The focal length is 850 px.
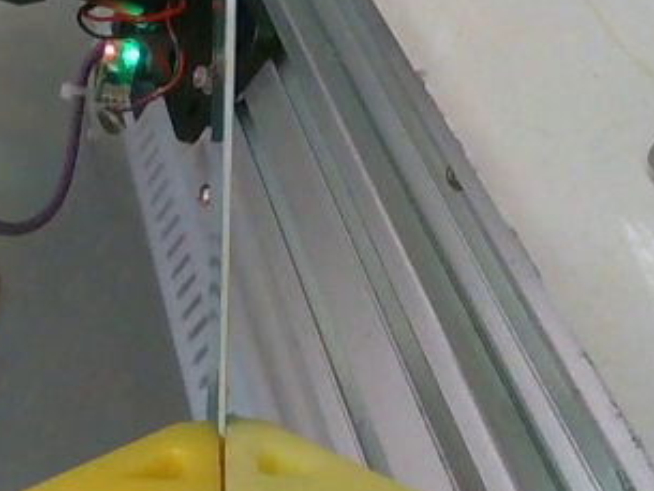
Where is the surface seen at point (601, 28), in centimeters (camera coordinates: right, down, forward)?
(7.1, -5.7, 22.6)

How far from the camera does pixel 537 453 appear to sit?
22.5 cm

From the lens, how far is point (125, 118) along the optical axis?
1.426ft

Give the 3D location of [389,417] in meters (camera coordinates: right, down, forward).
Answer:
(0.018, 0.051, 0.266)

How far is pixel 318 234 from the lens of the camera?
11.96 inches

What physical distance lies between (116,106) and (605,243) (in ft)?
0.928

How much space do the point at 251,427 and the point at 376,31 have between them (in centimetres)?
22.6

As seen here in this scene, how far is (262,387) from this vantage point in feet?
1.038

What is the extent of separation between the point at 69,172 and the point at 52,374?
0.377 feet

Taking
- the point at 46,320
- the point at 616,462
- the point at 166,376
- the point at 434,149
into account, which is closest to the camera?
the point at 616,462

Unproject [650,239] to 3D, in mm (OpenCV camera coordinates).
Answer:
(75, -2, 210)

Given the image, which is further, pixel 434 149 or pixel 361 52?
pixel 361 52

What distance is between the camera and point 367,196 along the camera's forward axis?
0.286 m

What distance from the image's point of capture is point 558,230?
229 millimetres

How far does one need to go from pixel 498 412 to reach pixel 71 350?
0.927 feet

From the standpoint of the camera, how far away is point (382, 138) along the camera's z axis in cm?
28.4

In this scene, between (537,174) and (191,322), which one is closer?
(537,174)

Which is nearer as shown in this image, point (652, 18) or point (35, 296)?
point (652, 18)

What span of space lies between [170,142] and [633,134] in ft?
0.767

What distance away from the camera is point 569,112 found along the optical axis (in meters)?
0.230

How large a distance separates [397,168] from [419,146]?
0.011 meters

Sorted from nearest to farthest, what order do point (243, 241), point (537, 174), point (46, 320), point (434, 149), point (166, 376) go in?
point (537, 174), point (434, 149), point (243, 241), point (166, 376), point (46, 320)

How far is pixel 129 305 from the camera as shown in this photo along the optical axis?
40.7cm
